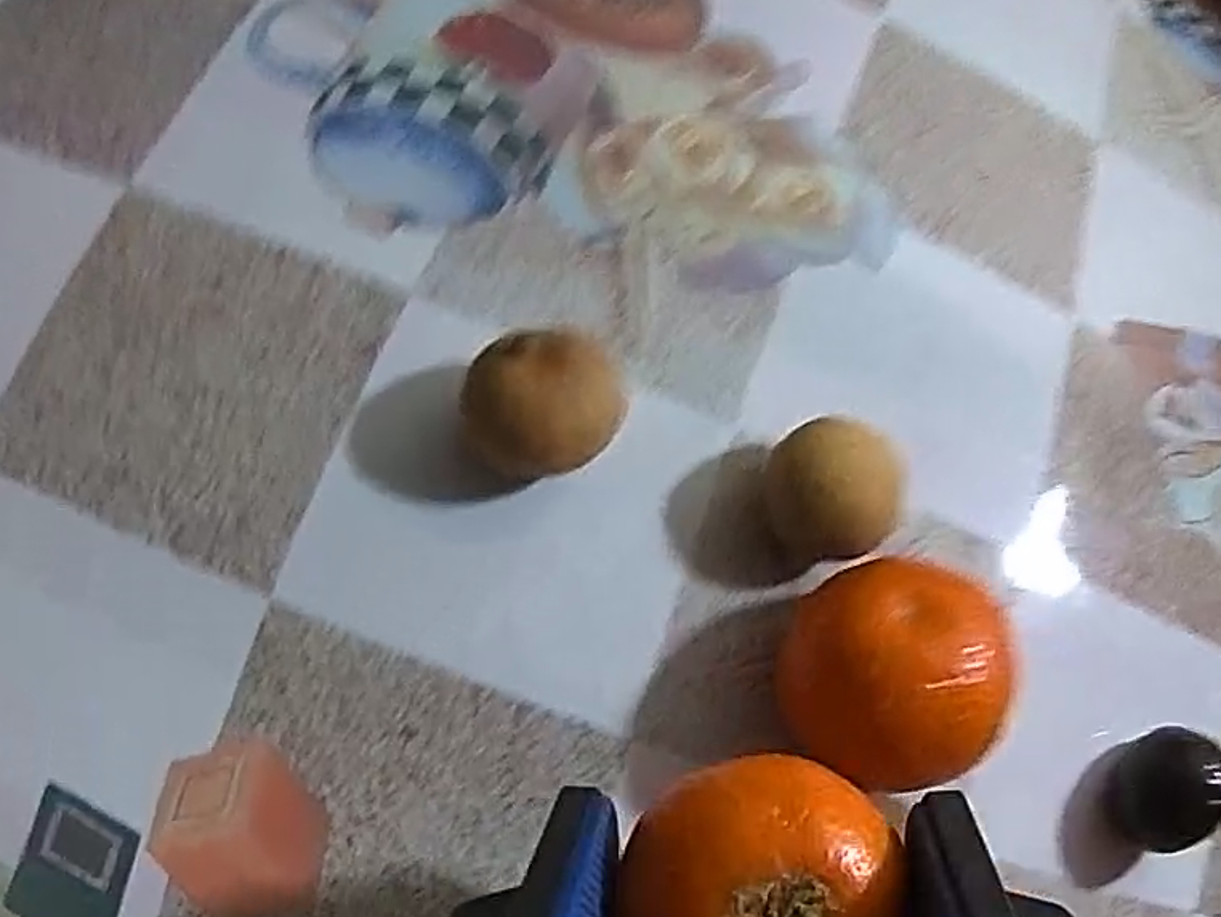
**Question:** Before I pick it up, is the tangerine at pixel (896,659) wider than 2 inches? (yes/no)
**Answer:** No

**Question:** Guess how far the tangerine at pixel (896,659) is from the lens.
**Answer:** 5.9 inches

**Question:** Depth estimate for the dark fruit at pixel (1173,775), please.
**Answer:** 7.1 inches

